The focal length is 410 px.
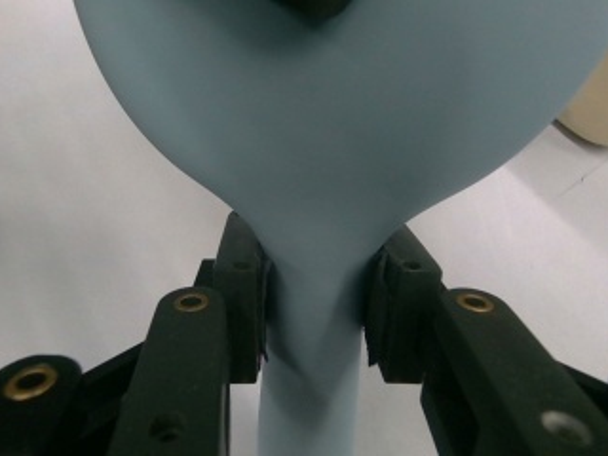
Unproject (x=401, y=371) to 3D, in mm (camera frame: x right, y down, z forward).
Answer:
(19, 28, 81)

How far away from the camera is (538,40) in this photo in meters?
0.06

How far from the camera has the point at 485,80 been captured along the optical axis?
6.5 cm

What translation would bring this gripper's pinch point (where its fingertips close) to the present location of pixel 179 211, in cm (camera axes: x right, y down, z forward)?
(-6.2, -1.4, 8.5)

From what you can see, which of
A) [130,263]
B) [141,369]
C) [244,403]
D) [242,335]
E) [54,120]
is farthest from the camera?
[54,120]

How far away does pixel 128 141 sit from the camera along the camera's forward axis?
0.22m

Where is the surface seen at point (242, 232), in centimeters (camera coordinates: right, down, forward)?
(-1.4, 0.1, 9.0)

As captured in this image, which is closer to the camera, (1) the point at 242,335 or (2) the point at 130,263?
(1) the point at 242,335

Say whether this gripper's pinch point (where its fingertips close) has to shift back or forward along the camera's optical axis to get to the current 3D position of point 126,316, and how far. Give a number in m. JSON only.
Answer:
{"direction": "forward", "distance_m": 0.058}

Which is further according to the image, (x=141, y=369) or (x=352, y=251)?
(x=352, y=251)

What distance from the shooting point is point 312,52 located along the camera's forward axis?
0.06 metres

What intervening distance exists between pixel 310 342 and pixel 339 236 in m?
0.02

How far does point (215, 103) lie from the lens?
6.4cm

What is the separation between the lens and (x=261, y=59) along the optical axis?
6.1 centimetres

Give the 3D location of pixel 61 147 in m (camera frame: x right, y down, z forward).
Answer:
(-0.129, -0.043, 0.210)

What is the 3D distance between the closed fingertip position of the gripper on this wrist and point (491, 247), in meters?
0.13

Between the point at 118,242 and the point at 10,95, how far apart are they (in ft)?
0.40

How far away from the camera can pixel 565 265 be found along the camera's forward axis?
0.670 feet

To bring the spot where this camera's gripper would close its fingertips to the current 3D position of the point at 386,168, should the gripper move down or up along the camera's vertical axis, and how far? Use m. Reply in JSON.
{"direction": "up", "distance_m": 0.017}

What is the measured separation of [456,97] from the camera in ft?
0.22

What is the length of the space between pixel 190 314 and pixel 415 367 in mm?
44

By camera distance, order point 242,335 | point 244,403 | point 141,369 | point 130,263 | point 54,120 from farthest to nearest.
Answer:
point 54,120
point 130,263
point 244,403
point 242,335
point 141,369

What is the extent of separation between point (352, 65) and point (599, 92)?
21.3cm

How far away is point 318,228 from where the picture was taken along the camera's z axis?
0.08m

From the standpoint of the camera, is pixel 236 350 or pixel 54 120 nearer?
pixel 236 350
